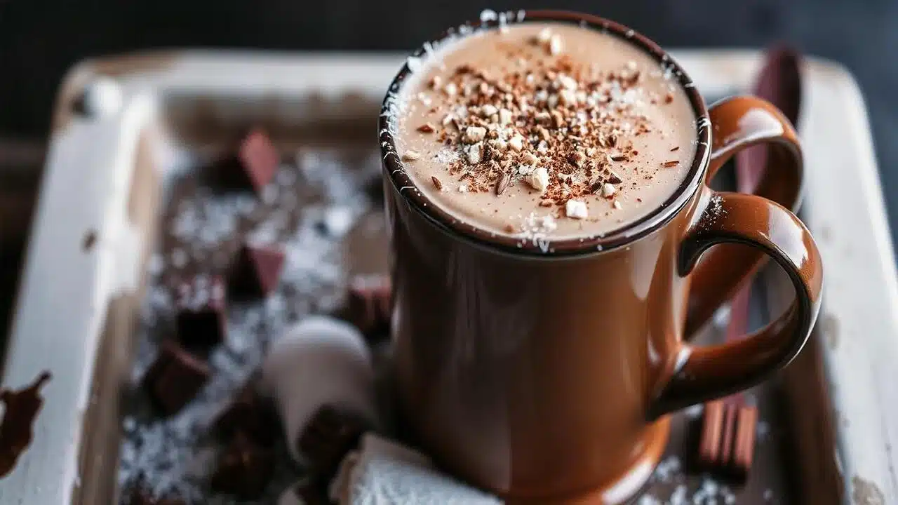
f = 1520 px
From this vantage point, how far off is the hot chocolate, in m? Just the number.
0.394

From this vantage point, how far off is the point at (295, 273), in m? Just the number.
0.503

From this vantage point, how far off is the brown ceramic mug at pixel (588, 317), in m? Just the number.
0.384

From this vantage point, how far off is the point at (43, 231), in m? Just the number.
0.483

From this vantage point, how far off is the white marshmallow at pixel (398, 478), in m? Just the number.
0.423

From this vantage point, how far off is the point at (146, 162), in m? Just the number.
0.518

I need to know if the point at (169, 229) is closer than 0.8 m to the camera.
Yes.

